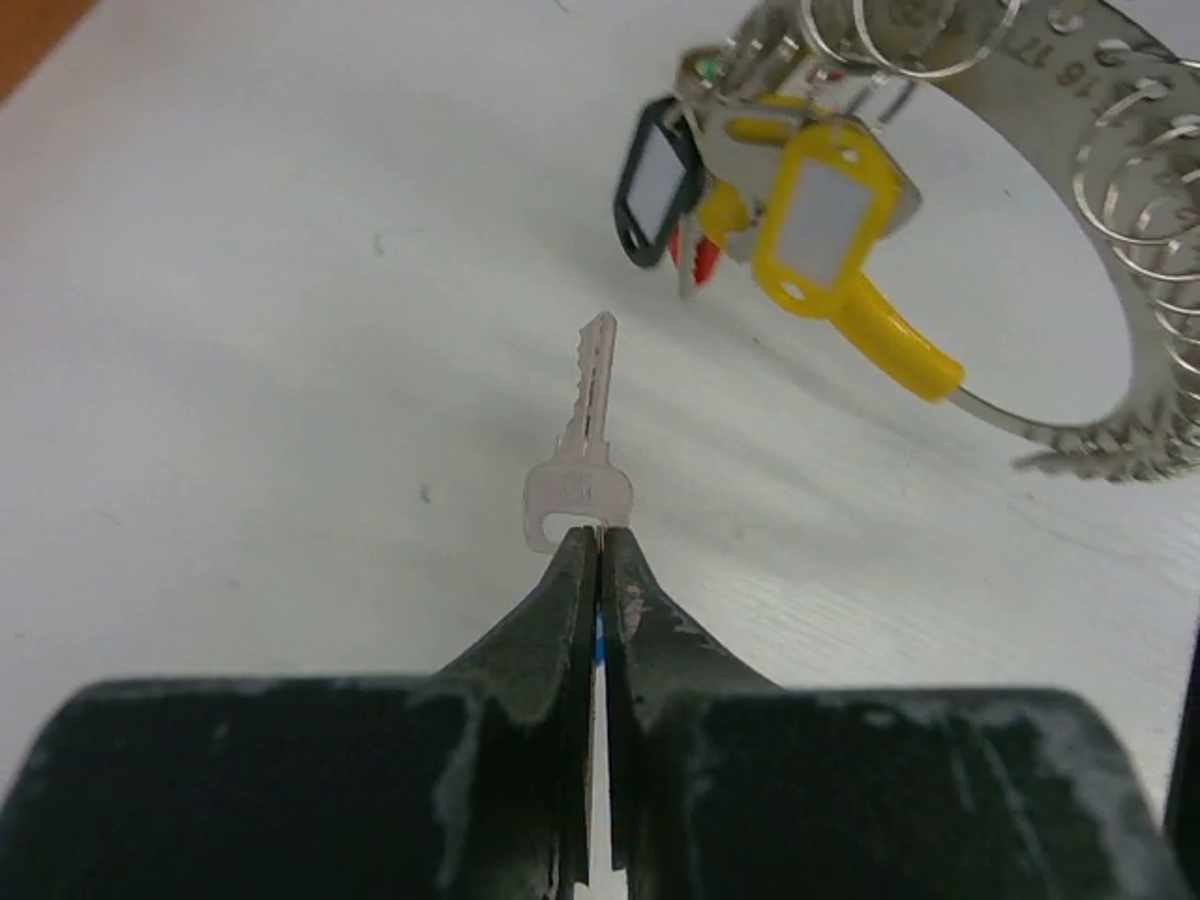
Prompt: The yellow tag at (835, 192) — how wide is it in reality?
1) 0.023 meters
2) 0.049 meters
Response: 1

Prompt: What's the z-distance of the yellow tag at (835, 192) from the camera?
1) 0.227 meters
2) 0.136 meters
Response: 2

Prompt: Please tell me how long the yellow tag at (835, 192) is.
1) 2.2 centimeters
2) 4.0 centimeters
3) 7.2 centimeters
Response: 2

